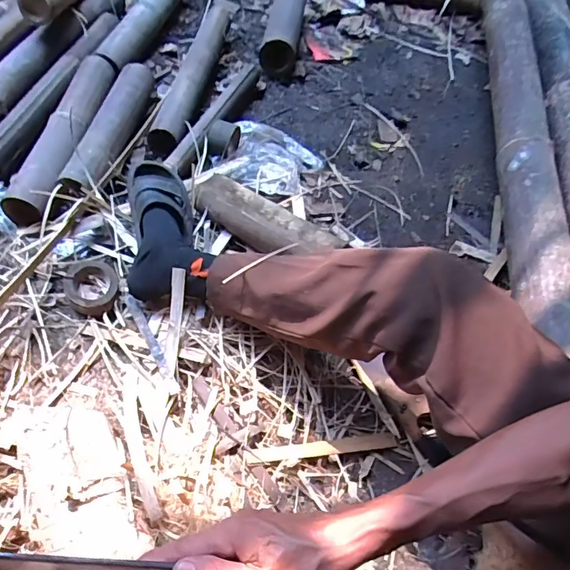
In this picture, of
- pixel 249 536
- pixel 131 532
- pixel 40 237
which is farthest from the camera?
pixel 40 237

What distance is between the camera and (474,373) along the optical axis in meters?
0.495

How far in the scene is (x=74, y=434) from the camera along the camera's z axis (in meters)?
0.563

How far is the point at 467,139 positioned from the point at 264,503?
0.932 m

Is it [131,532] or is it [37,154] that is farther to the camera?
[37,154]

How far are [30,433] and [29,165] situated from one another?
0.530m

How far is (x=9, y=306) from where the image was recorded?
709 mm

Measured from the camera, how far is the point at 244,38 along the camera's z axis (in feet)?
4.365

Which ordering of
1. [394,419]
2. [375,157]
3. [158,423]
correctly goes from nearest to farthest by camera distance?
[158,423]
[394,419]
[375,157]

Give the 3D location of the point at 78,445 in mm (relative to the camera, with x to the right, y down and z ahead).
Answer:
(-275, 213, 555)

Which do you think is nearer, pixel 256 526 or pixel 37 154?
pixel 256 526

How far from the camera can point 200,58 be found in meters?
1.126

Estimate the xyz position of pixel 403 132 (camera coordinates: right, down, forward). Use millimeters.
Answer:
(255, -329, 1151)

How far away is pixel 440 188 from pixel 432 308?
0.594 metres

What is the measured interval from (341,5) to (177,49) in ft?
1.684

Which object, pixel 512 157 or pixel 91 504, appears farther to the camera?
pixel 512 157

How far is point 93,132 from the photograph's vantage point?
0.894 meters

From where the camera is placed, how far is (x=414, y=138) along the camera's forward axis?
1.143m

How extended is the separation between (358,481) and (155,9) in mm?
1219

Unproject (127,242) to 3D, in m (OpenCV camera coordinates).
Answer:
(-0.288, -0.072, 0.823)

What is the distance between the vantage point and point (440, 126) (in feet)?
3.844

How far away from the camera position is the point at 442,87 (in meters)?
1.287

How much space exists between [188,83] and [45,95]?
0.310 m
